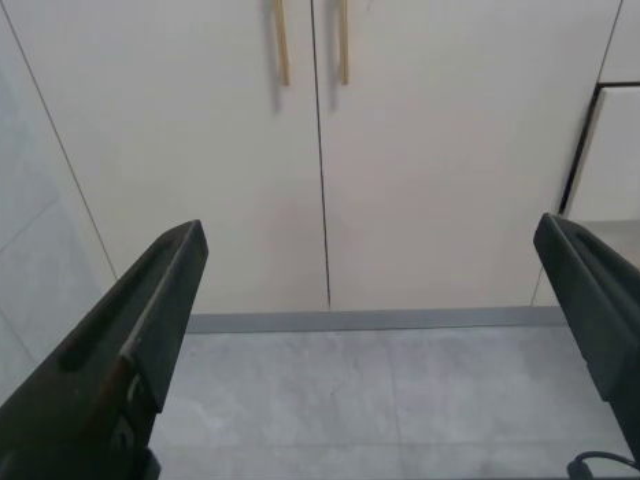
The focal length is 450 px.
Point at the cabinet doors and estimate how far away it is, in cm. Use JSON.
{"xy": [313, 137], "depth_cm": 69.4}
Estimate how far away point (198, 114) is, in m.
0.67
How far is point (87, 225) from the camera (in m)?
0.79
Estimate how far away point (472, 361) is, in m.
0.95
